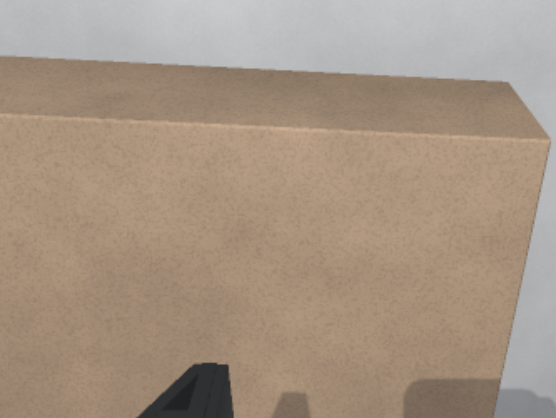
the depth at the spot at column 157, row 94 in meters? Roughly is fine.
0.24
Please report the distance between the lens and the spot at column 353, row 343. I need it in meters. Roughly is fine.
0.25
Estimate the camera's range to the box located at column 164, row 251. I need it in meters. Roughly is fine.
0.24
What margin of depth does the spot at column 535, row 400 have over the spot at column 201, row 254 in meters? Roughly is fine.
0.10
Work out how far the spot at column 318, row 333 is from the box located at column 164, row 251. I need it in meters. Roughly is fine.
0.06
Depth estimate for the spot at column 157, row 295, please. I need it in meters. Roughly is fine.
0.25
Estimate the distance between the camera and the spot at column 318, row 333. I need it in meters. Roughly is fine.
0.25
